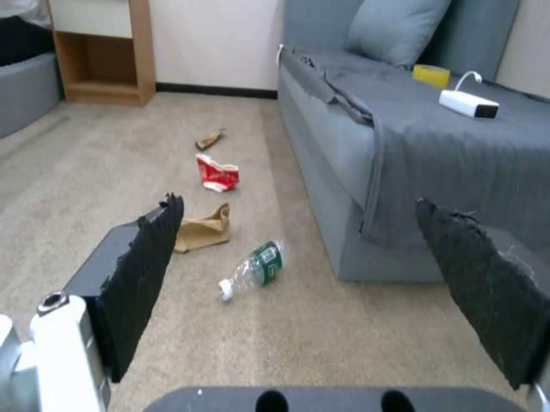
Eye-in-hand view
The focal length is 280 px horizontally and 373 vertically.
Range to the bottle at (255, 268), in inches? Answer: 25.4 inches.
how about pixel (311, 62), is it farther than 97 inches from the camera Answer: No.
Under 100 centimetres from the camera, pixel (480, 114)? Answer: Yes.
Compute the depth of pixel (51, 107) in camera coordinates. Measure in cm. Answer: 141.0 centimetres.
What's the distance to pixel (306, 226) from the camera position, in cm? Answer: 86.8 centimetres.
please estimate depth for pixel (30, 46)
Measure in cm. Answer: 132.5 centimetres.
